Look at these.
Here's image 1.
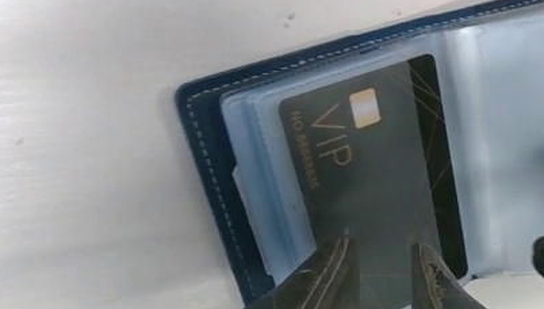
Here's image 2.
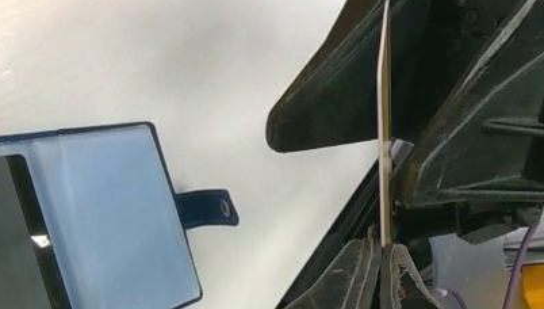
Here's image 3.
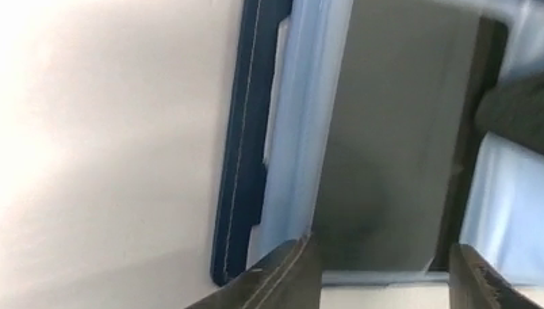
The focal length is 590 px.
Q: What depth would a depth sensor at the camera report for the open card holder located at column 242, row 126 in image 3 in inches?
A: roughly 6.6 inches
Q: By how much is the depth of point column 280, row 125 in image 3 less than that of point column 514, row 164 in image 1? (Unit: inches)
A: 1.3 inches
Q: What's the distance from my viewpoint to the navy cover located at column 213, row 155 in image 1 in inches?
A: roughly 7.1 inches
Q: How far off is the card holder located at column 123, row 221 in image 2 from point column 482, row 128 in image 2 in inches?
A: roughly 7.9 inches
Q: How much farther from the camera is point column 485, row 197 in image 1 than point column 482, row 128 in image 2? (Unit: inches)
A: 1.3 inches
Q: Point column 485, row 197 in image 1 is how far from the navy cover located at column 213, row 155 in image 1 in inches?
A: roughly 3.8 inches
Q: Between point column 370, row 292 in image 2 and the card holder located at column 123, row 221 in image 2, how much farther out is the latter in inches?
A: roughly 8.2 inches
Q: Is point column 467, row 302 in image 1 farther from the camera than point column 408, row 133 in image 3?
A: no
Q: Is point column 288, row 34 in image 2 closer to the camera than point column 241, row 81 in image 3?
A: no
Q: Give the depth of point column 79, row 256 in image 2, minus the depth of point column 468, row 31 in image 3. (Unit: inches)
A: 4.6 inches
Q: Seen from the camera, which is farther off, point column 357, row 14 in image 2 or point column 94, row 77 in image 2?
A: point column 94, row 77 in image 2
